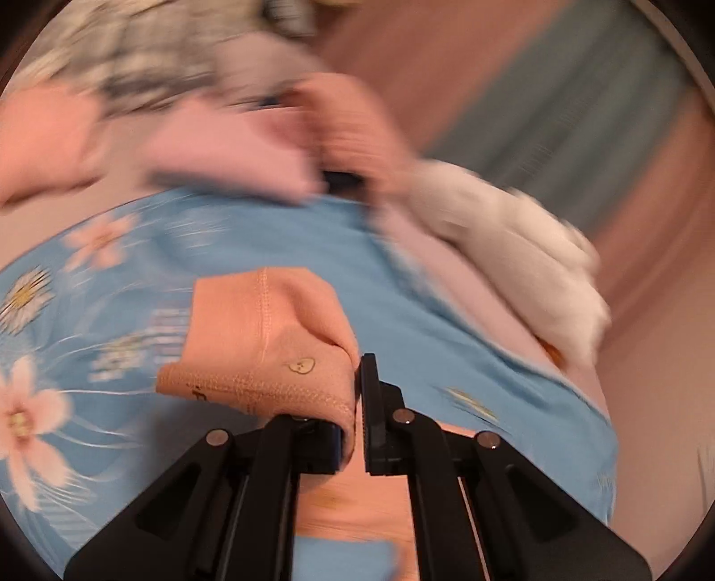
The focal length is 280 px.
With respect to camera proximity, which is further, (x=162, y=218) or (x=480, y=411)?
(x=480, y=411)

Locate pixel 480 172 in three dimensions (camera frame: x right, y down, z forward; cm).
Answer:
(51.6, -51.0, 100.0)

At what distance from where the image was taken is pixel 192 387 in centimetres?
9.2

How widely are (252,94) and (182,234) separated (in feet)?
1.34

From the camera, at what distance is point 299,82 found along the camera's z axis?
14.55 inches

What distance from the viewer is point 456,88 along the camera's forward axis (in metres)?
0.85

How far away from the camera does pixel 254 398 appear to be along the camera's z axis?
0.09 meters

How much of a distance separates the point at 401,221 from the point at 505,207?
19.4 centimetres

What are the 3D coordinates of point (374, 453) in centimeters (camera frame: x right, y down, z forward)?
(0.5, 4.5, 6.8)

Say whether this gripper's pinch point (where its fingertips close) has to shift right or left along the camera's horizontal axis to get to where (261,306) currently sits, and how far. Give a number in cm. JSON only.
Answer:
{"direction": "left", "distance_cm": 4.7}

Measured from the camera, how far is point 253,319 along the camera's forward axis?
0.410 feet

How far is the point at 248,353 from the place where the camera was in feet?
0.38

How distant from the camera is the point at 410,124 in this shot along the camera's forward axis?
1.00 metres

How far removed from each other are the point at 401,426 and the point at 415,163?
20.16 inches

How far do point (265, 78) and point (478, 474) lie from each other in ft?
2.42

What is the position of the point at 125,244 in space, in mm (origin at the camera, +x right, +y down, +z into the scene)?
(-259, -55, 220)

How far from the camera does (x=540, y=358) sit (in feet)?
1.47

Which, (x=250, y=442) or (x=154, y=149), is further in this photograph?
(x=154, y=149)

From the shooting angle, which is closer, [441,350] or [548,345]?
[441,350]

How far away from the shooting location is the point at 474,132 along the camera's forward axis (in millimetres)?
926

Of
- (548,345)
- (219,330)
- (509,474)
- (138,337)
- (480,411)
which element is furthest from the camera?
(548,345)

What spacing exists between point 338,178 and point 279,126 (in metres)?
0.13

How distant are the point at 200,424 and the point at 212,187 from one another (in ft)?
0.97

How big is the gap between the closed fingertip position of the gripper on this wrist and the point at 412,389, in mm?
218

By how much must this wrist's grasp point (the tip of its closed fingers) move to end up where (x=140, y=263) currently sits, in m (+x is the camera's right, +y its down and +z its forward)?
(-0.229, -0.066, 0.091)

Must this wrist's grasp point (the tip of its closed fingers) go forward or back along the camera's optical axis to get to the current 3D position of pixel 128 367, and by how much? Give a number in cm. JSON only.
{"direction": "forward", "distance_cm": 2.9}

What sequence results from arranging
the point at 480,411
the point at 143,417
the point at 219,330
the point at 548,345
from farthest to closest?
1. the point at 548,345
2. the point at 480,411
3. the point at 143,417
4. the point at 219,330
